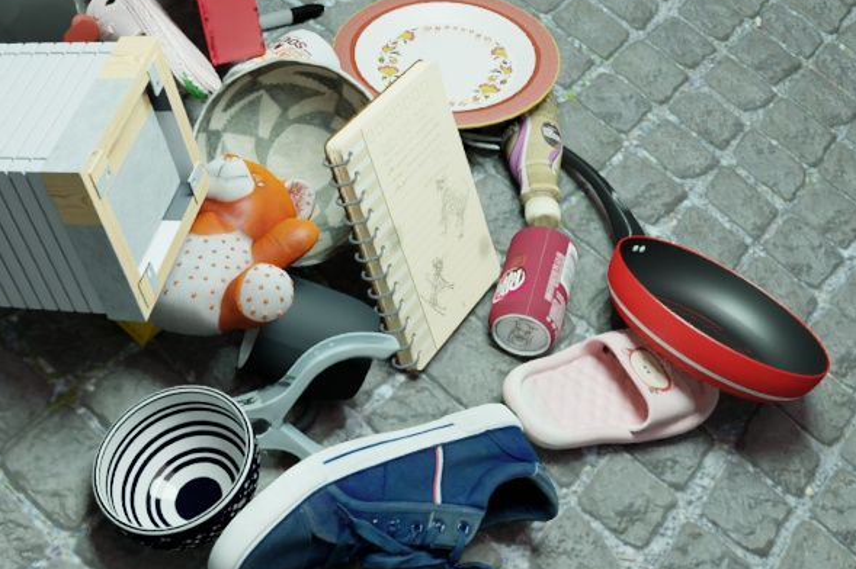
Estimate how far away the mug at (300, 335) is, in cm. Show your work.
Endpoints: (369, 304), (305, 417)
Real size ≈ 10.4 cm
Apparent size = √((369 - 305)² + (417 - 304)²) = 130 px
Focal length ≈ 1330 px
Distance = focal length × real size / apparent size = 1330 × 10.4 / 130 = 106.4 cm
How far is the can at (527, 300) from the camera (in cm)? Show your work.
Endpoints: (550, 227), (517, 357)
Real size ≈ 12.0 cm
Apparent size = √((550 - 517)² + (357 - 227)²) = 134 px
Distance = focal length × real size / apparent size = 1330 × 12.0 / 134 = 119.1 cm
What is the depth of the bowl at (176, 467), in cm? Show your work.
Endpoints: (93, 467), (259, 467)
Real size ≈ 12.1 cm
Apparent size = 259 - 93 = 166 px
Distance = focal length × real size / apparent size = 1330 × 12.1 / 166 = 96.9 cm
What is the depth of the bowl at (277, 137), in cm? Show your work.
Endpoints: (298, 60), (298, 266)
Real size ≈ 18.2 cm
Apparent size = 266 - 60 = 206 px
Distance = focal length × real size / apparent size = 1330 × 18.2 / 206 = 117.5 cm
